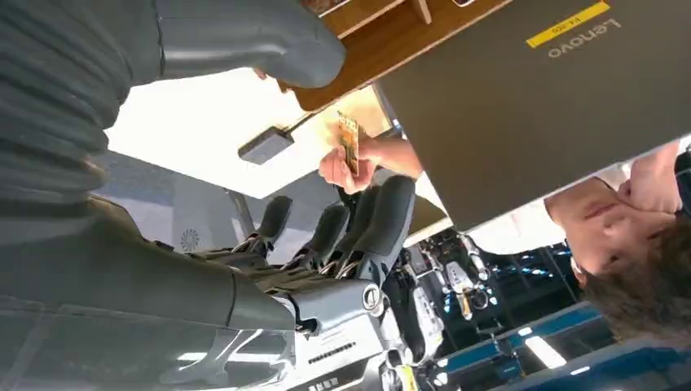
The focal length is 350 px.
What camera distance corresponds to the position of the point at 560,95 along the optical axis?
11.94 inches

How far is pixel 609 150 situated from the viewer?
0.271 meters

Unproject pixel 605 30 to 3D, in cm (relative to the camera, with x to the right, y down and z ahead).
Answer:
(23.2, -15.0, 31.2)

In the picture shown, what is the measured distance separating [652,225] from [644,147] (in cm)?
35.3

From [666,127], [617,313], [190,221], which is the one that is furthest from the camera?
[190,221]

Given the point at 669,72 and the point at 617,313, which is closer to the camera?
the point at 669,72

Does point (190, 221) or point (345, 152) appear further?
point (190, 221)

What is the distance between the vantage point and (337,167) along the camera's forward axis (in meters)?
0.614

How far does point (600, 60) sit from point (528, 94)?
64 millimetres

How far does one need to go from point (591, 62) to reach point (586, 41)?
24 millimetres

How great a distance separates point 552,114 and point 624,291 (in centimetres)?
37.8

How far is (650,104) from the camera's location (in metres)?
0.274

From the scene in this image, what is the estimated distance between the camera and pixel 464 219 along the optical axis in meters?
0.292

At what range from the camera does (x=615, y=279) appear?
0.527m

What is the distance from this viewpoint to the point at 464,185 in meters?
0.303

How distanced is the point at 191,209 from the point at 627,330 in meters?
1.455

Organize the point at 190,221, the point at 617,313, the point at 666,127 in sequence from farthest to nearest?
the point at 190,221, the point at 617,313, the point at 666,127

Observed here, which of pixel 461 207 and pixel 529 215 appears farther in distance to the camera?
pixel 529 215

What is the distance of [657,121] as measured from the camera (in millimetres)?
267

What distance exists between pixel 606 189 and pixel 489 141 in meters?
0.410

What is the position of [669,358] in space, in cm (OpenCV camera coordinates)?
(298.5, 147.3, 322.7)

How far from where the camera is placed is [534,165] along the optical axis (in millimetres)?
287

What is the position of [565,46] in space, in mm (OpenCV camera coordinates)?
(201, -139, 320)
